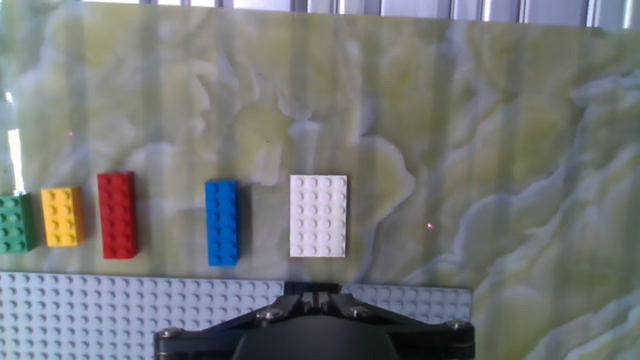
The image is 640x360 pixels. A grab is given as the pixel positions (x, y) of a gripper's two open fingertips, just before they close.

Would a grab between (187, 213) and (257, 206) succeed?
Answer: Yes

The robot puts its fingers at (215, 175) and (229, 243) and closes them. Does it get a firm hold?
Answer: No

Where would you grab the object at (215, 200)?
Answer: [[188, 221], [256, 220]]

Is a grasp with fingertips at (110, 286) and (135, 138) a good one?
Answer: Yes

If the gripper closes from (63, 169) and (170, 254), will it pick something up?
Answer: No

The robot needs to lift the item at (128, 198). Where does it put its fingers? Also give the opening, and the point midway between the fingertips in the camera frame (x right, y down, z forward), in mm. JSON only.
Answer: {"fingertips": [[117, 276], [118, 146]], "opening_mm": 75, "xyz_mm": [-115, 21, 254]}

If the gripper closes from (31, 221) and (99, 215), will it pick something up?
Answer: No

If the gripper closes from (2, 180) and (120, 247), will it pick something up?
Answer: No

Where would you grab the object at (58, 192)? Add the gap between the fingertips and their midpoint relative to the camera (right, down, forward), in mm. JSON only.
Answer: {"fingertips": [[66, 160], [66, 265]], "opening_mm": 60, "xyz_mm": [-143, 21, 254]}

